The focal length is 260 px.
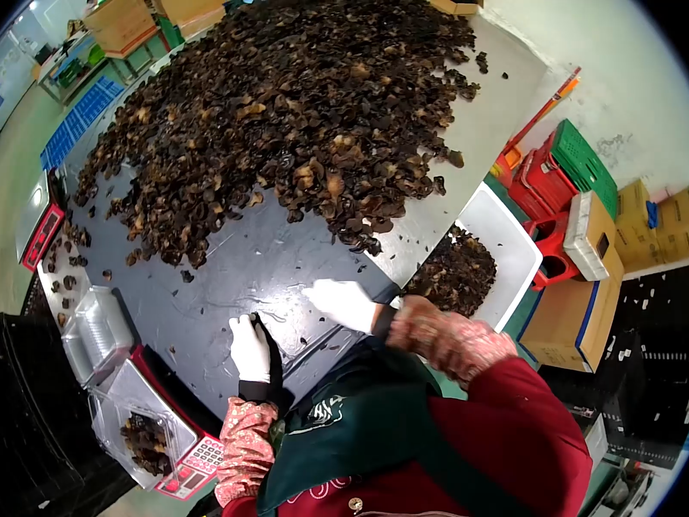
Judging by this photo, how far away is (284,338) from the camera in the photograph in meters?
0.500

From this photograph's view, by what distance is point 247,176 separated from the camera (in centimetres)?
52.8

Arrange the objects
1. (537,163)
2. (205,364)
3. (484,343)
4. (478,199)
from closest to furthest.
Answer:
(484,343)
(205,364)
(478,199)
(537,163)

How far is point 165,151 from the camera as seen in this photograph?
44.2 cm

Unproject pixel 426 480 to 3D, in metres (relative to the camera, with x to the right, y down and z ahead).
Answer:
(0.074, 0.185, 0.155)

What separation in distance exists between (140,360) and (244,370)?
25.5 cm

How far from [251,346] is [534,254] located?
3.248 feet

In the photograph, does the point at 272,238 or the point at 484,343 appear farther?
the point at 272,238

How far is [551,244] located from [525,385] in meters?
1.180

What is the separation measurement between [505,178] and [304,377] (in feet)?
5.647

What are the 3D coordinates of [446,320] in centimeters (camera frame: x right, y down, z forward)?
(16.9, 10.1, 40.3)

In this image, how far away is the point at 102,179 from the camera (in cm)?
52.8

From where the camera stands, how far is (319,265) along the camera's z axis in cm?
53.6

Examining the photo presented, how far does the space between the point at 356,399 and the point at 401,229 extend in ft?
1.260

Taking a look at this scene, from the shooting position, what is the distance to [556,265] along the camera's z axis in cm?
201.6

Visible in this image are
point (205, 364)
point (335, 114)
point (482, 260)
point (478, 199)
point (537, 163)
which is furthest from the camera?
point (537, 163)

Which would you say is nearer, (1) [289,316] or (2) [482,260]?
(1) [289,316]

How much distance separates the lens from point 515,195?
143.8cm

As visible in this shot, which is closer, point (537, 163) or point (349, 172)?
point (349, 172)

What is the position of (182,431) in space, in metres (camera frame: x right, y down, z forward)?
(-0.306, 0.329, 0.351)

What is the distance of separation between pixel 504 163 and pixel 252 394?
1850 mm

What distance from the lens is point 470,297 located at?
944 millimetres

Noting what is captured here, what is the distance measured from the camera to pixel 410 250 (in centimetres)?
56.2
